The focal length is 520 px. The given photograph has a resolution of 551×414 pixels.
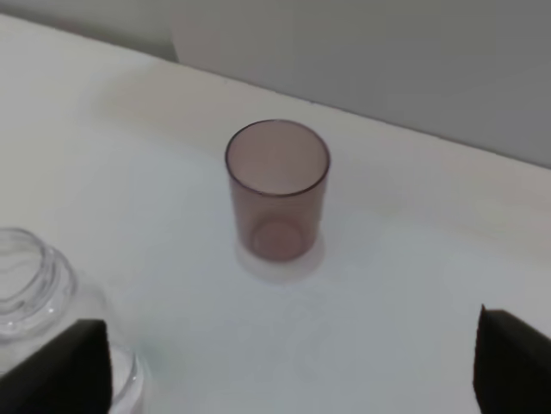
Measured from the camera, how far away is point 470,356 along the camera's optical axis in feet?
1.226

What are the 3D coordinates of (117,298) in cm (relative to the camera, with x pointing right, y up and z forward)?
(-11.7, -6.6, 38.6)

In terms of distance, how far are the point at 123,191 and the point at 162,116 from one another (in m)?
0.096

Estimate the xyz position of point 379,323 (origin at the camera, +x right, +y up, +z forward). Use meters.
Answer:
(0.074, -0.084, 0.384)

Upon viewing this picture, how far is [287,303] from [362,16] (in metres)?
0.251

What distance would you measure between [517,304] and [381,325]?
10.8 centimetres

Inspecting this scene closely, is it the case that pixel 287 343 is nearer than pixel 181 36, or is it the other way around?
pixel 287 343

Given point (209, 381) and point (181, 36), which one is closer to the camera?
point (209, 381)

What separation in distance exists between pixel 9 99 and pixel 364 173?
34.5 cm

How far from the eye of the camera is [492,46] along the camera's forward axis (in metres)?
0.426

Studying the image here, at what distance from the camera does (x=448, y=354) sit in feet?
1.223

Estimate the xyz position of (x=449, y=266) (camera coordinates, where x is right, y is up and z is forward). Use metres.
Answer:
(0.136, -0.046, 0.418)

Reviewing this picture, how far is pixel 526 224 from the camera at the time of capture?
450 millimetres

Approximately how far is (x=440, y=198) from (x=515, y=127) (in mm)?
96

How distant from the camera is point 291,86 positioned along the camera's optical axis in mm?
546

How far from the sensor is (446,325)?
38.6 cm

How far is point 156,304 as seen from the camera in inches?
15.14

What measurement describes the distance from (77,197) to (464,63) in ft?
1.130

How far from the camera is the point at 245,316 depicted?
1.253ft

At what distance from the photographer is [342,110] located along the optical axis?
0.531m

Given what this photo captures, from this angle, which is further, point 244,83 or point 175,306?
point 244,83
